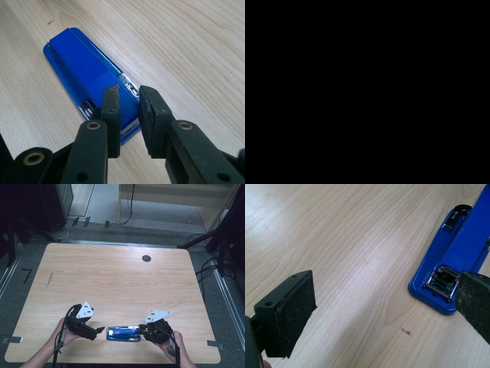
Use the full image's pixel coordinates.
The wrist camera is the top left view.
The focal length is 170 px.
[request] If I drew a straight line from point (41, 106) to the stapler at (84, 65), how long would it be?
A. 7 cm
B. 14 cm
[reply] A
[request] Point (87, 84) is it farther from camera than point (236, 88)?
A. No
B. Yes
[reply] A
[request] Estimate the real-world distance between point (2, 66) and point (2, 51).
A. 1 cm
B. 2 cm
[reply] B
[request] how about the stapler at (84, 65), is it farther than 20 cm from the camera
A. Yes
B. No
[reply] B
